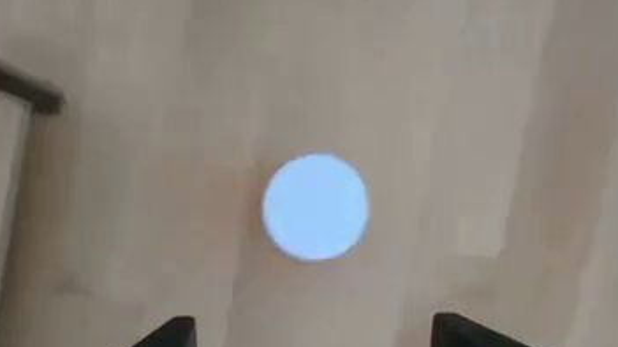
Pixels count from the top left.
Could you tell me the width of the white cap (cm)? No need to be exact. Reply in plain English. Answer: I'd put it at 4 centimetres.
